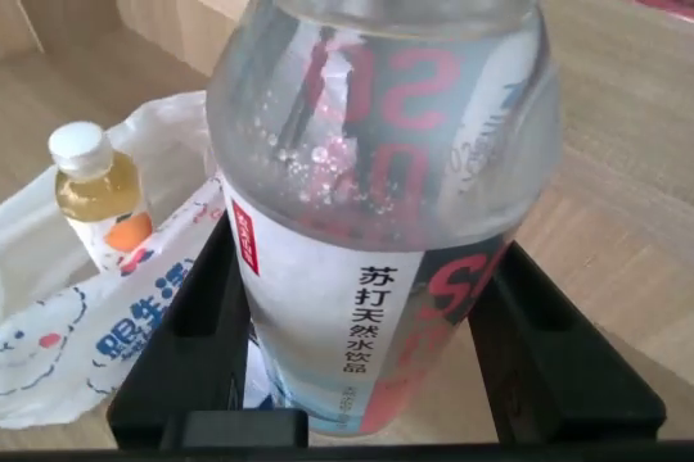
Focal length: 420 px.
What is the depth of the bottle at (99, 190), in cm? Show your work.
True size ≈ 6.5 cm
Endpoints: (63, 213), (136, 168)
Size in the image = √((136 - 63)² + (213 - 168)²) = 86 px
Distance from the camera = focal length × true size / size in the image = 420 × 6.5 / 86 = 31.7 cm
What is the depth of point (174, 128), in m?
0.450
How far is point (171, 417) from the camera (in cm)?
6.3
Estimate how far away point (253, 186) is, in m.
0.066
